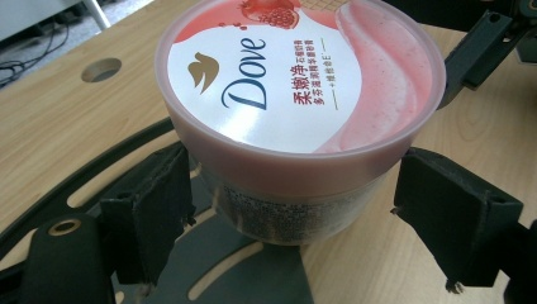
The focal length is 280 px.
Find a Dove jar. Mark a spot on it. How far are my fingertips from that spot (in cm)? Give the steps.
Where the fingertips would meet: pixel (291, 170), depth ≈ 11.4 cm
Dove jar: pixel (303, 86), depth ≈ 7.7 cm
Ahead = object depth - fingertip depth = 7.7 - 11.4 = -3.7 cm
Right of the fingertips ≈ 0.0 cm
Down from the fingertips ≈ -2.6 cm
Total distance = sqrt(ahead^2 + right^2 + down^2) = sqrt((-3.7)^2 + 0.0^2 + (-2.6)^2) = 4.5 cm
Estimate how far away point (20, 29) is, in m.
1.55
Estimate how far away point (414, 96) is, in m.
0.07
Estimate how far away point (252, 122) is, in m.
0.07
